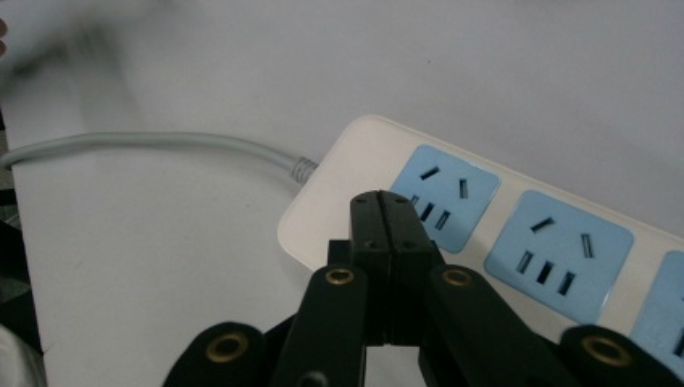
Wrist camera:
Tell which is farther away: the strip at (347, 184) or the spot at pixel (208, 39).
The spot at pixel (208, 39)

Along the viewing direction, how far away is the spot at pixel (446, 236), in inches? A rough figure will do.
Approximately 5 inches

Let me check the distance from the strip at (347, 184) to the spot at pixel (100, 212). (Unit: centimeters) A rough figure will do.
Approximately 17 centimeters

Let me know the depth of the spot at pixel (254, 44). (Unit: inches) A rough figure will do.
Approximately 9 inches

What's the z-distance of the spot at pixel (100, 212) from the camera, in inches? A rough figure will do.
Approximately 8 inches

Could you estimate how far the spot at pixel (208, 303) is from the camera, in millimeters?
Approximately 169 millimeters

